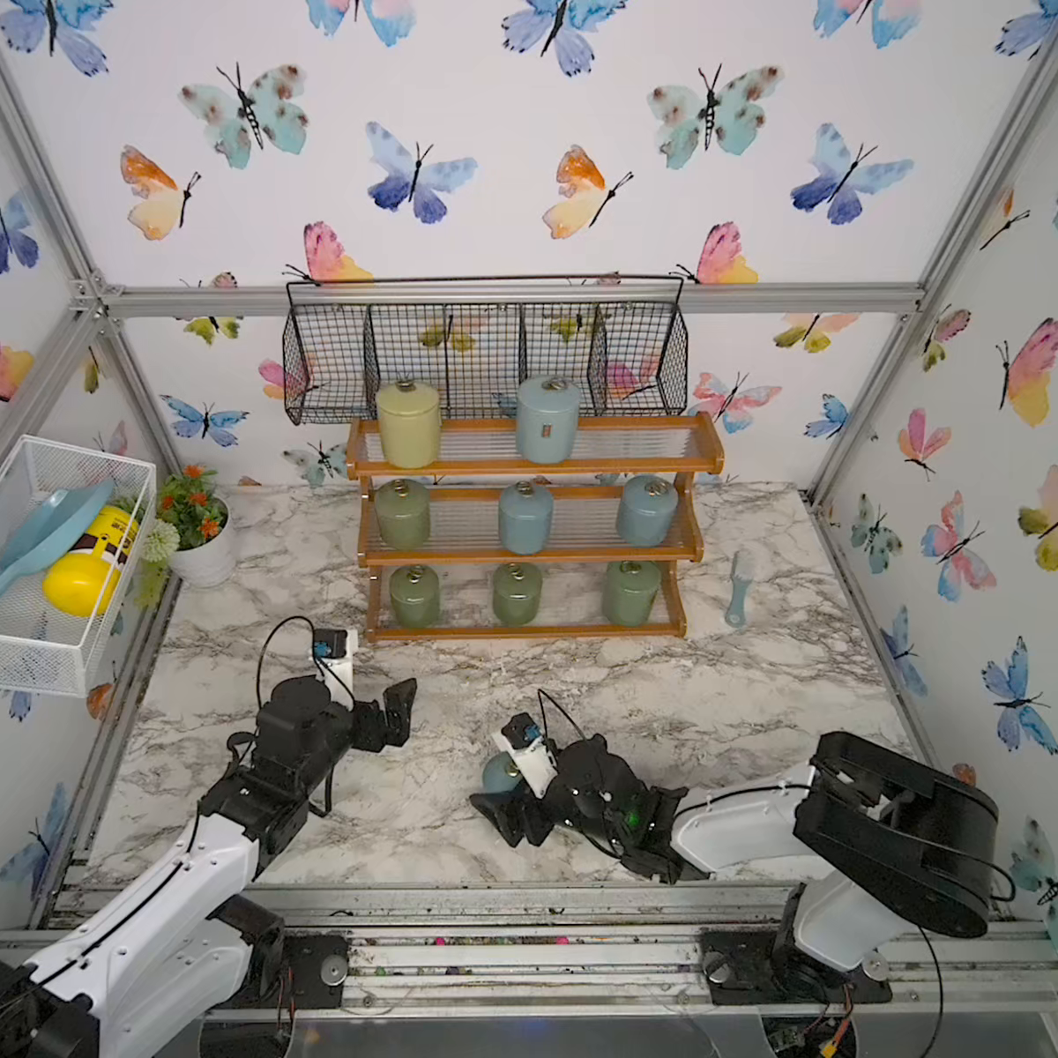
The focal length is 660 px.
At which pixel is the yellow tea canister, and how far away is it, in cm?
(410, 411), 80.9 cm
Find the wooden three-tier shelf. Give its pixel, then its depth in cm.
(489, 526), 96.1 cm
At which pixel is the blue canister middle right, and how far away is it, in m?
(645, 508), 0.916 m
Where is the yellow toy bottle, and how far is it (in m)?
(86, 577), 0.713 m
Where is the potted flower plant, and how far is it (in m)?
(191, 536), 1.033 m
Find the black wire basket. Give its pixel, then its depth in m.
(622, 341), 0.990 m
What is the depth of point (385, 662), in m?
1.019
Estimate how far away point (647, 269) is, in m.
0.945
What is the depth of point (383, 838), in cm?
85.3
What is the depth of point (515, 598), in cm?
99.2
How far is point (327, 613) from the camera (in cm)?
107.4
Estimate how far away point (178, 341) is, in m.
1.020
